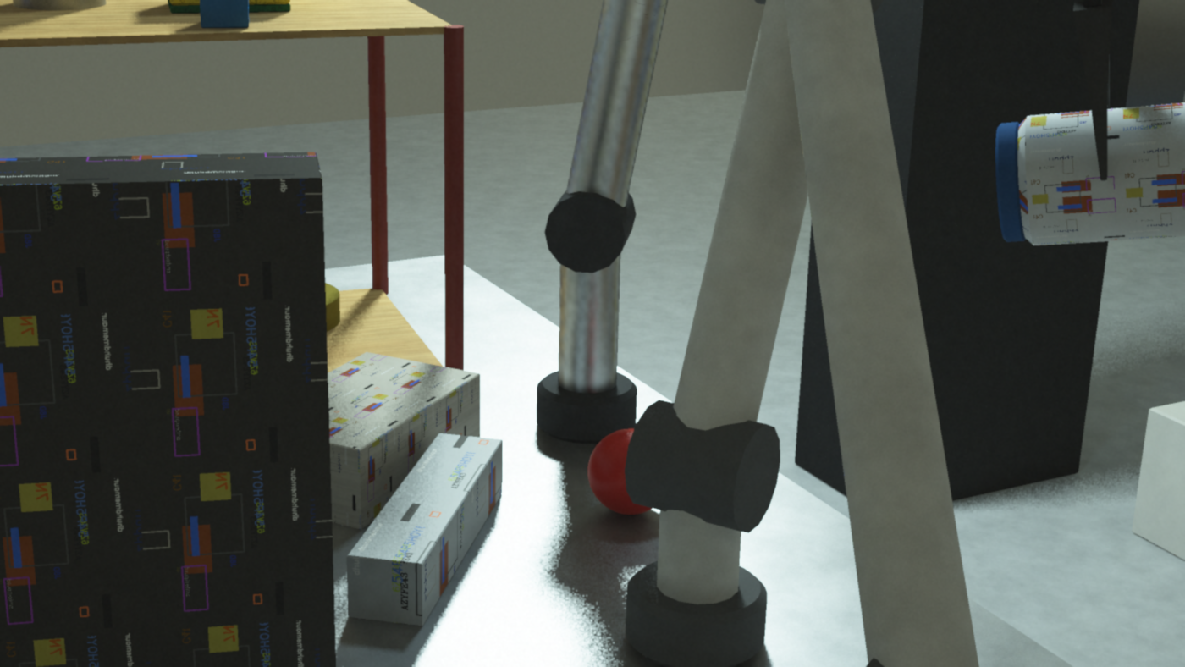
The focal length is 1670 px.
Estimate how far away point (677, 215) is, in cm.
496.5
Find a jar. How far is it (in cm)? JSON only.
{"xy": [1071, 185], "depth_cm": 111.0}
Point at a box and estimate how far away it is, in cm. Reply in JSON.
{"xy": [425, 531], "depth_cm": 99.0}
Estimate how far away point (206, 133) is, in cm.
587.0
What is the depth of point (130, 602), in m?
0.83
